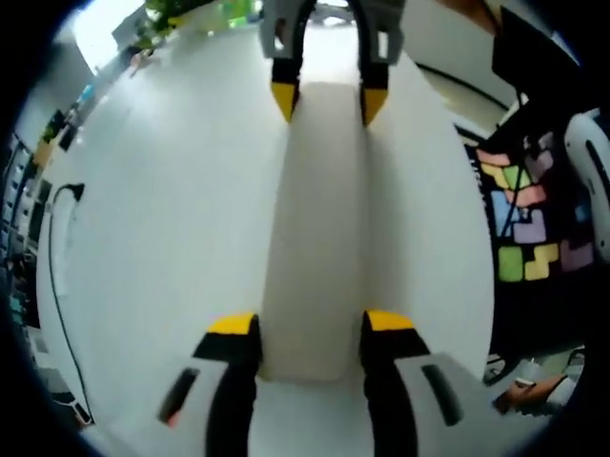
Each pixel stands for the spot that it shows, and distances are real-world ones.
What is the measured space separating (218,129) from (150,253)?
138mm

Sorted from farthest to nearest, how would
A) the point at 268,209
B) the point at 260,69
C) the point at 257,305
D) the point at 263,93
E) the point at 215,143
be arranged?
1. the point at 260,69
2. the point at 263,93
3. the point at 215,143
4. the point at 268,209
5. the point at 257,305

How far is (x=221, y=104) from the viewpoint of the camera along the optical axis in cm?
18.8

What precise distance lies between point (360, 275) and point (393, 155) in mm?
116

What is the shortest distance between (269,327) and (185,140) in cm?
20.1

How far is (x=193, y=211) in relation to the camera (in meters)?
0.143

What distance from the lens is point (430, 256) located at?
12.9 cm

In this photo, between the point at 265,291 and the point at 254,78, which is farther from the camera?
the point at 254,78

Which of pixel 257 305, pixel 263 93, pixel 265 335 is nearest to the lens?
pixel 265 335

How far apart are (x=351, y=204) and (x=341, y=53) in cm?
29.4

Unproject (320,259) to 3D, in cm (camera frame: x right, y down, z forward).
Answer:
(0.4, 1.8, 9.9)

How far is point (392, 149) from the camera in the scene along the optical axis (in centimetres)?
16.0

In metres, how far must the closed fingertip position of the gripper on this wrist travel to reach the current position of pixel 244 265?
0.049

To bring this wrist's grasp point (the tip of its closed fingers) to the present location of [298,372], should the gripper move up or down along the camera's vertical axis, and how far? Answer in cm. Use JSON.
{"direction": "down", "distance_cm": 2.5}

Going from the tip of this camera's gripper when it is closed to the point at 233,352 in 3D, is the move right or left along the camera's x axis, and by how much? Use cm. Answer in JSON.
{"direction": "left", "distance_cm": 2.9}

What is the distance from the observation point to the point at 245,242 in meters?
0.135

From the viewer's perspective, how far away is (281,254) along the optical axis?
100 mm

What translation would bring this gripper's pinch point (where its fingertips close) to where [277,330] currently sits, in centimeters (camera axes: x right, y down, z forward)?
(-1.4, 0.3, -3.6)

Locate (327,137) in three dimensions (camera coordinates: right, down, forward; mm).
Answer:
(10, -58, 125)

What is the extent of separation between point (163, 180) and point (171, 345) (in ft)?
0.501

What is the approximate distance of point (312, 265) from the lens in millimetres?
98

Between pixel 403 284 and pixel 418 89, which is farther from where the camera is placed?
pixel 418 89

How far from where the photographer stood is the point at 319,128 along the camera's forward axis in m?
0.129

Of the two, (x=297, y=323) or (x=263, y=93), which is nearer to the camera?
(x=297, y=323)

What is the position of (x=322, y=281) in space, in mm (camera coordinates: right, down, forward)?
(5, 28, 95)

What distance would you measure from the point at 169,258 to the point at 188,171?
0.081 meters

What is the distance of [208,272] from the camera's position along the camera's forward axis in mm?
128
